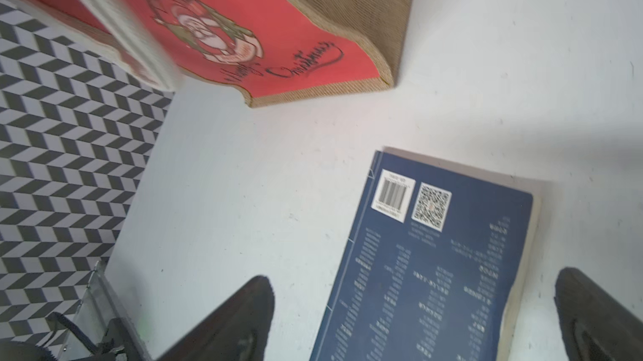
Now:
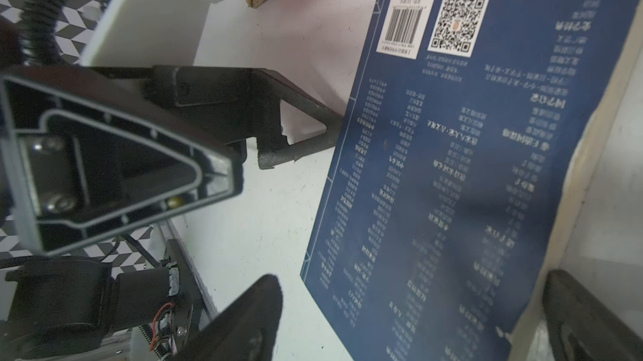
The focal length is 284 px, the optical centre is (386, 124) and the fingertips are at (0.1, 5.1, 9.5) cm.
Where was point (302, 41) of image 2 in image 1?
[300, 155]
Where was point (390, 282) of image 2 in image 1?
out of view
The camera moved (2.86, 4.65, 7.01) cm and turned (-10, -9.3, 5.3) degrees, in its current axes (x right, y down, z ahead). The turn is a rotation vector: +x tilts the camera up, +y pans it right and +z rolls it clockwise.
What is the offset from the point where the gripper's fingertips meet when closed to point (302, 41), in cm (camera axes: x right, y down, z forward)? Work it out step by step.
Same point in image 1: (300, 155)
Lens distortion: small, but non-square pixels can throw off triangulation
Depth by eye: about 22.7 cm
Right of the camera: about -6.8 cm
Down from the camera: about -6.2 cm
Offset = (right, down, depth) - fingertips = (-6.8, -6.2, 22.7) - (0.1, 5.1, 9.5) = (-6.9, -11.3, 13.2) cm
If I closed now, would that point be between the fingertips? no
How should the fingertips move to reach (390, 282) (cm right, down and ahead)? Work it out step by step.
Same point in image 1: out of view, so can't triangulate
Depth by eye: about 12.8 cm
Right of the camera: about 0.1 cm
Down from the camera: about 6.6 cm
Offset = (right, down, depth) - fingertips = (0.1, 6.6, 12.8) - (0.1, 5.1, 9.5) = (0.0, 1.5, 3.3) cm
If I closed now, would that point be between the fingertips? no
